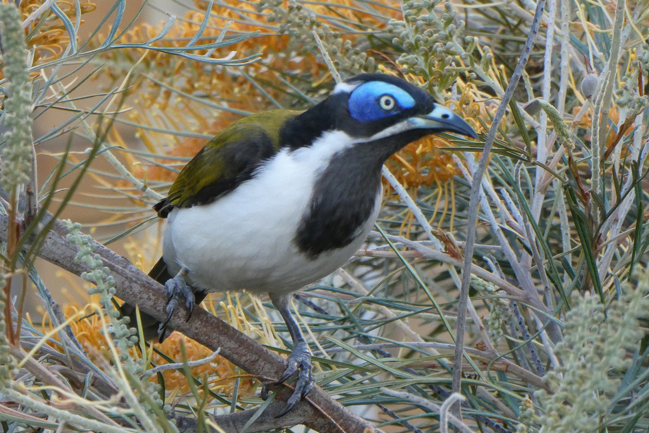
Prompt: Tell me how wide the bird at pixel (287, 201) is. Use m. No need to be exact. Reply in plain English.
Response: Roughly 0.08 meters.

